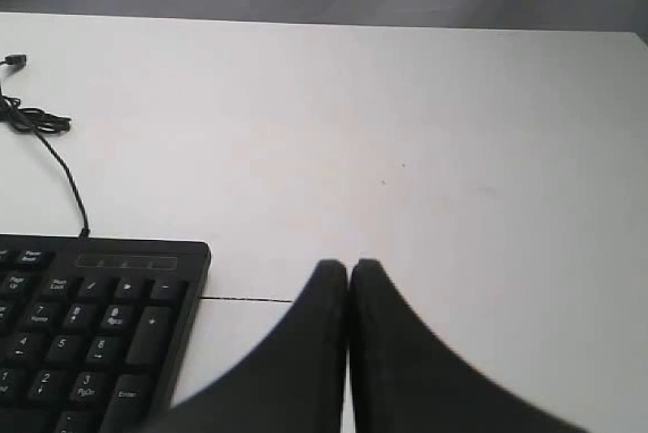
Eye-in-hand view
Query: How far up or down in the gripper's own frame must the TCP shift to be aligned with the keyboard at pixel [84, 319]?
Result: down by 9.7 cm
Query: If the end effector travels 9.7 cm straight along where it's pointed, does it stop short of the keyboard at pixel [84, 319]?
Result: yes
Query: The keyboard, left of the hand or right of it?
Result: left
